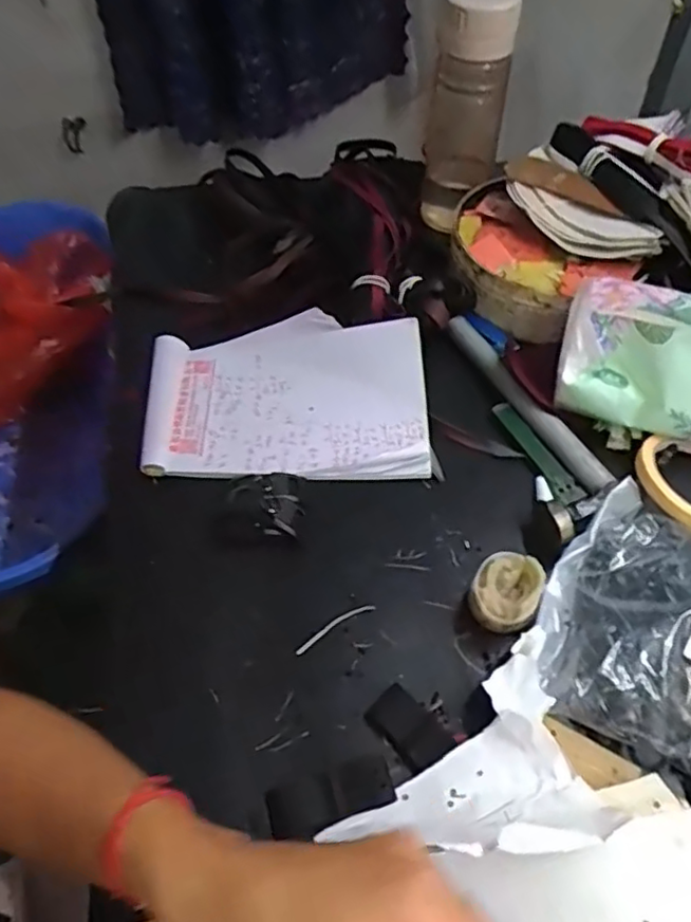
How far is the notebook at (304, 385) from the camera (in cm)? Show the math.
Opposite edges: (148, 398), (427, 398)
Physical span ≈ 22.1 cm
Span in pixels = 427 − 148 = 279 px
Focal length ≈ 670 px
Depth = focal length × physical span ÷ span in pixels = 670 × 22.1 ÷ 279 = 53.1 cm
